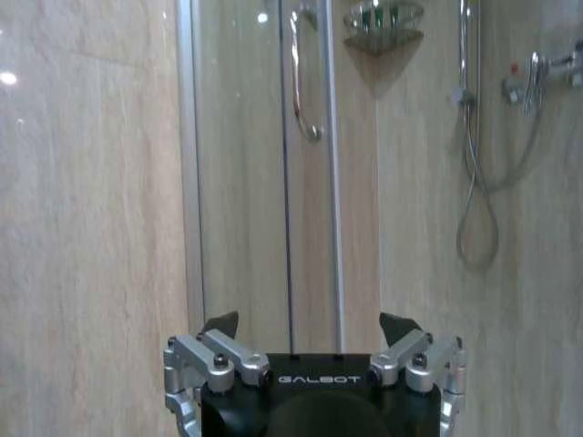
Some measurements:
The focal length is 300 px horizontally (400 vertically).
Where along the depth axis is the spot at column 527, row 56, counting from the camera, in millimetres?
The spot at column 527, row 56 sits about 892 mm away.

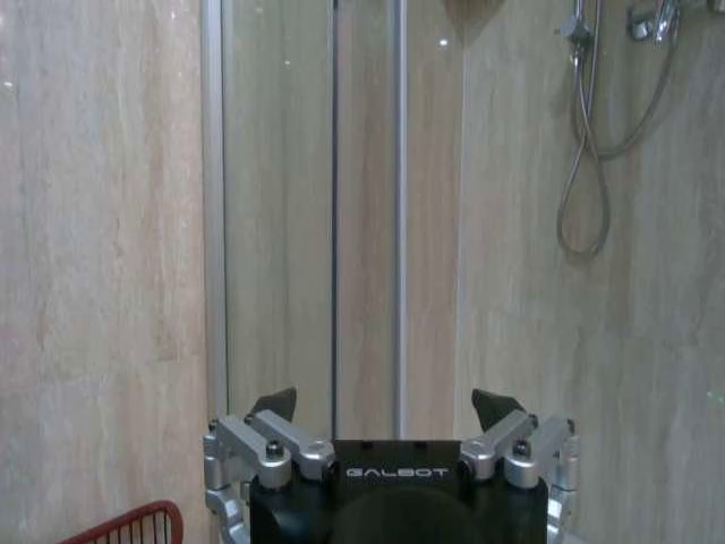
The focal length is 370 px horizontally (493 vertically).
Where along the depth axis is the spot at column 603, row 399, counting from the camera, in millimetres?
The spot at column 603, row 399 sits about 949 mm away.

